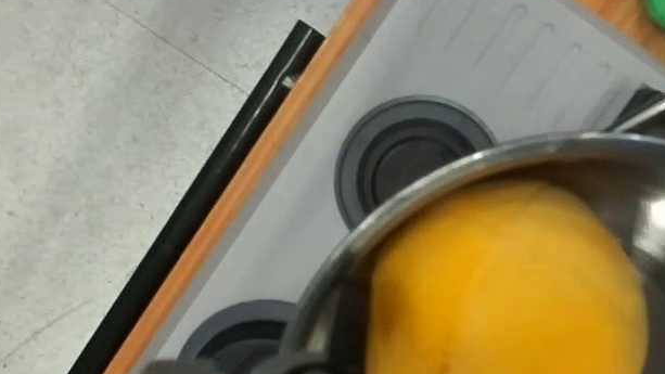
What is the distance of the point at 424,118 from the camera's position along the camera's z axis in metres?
0.225

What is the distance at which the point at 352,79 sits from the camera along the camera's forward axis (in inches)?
9.18

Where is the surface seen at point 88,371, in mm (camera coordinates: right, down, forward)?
(-97, 75, 331)

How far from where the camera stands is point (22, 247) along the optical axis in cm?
85.7

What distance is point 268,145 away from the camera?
9.92 inches

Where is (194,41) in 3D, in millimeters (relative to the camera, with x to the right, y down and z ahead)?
(-131, -141, 809)

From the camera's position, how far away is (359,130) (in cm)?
23.2

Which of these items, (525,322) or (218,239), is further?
(218,239)

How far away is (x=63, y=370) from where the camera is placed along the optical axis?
33.89 inches

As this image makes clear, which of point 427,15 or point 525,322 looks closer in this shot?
point 525,322

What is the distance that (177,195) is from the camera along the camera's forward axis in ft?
2.702

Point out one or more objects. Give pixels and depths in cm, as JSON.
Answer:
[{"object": "yellow plush toy", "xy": [499, 311], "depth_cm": 15.3}]

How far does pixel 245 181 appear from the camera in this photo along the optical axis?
25.6cm

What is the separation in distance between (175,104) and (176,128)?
0.077ft

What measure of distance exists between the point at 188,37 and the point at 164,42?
0.024 meters

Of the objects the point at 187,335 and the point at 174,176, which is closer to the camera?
the point at 187,335

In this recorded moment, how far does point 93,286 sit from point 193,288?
0.633 m
